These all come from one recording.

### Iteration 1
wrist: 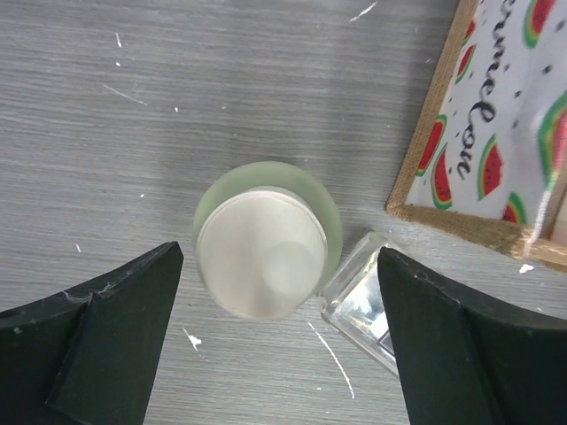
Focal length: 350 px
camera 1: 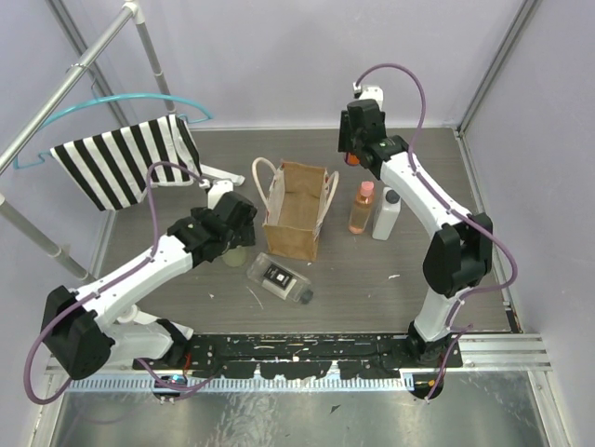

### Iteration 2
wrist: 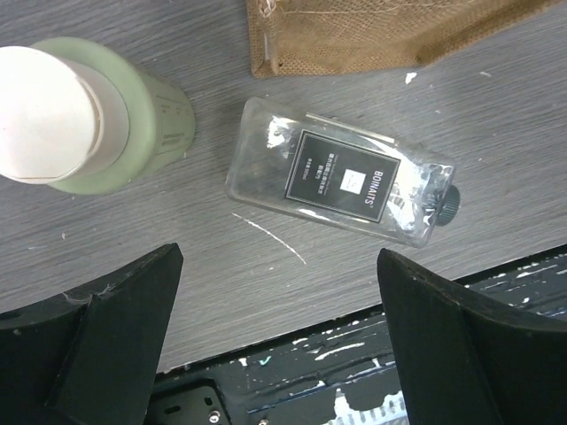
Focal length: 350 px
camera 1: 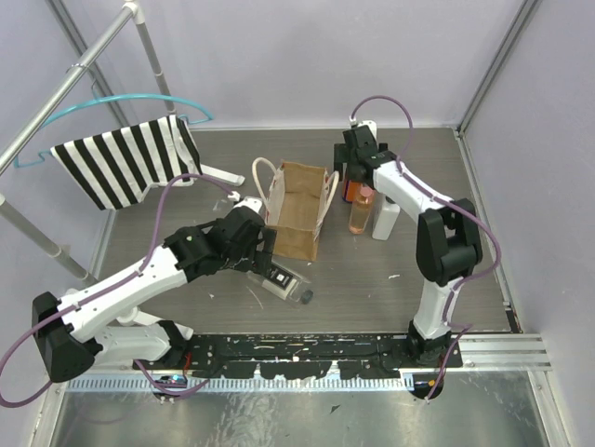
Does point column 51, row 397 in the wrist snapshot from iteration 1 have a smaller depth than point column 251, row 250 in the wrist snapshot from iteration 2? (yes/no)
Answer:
yes
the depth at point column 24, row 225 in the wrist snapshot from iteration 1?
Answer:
27.9 centimeters
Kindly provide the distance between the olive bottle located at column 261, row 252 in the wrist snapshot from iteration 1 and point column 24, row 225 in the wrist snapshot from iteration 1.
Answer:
25.8 centimeters
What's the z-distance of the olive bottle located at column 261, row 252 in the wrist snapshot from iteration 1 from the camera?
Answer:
12.1 centimeters
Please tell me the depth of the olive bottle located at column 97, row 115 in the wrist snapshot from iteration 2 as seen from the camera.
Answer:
12.6 centimeters
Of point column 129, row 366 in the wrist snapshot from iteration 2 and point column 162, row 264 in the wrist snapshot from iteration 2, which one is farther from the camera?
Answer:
point column 162, row 264 in the wrist snapshot from iteration 2
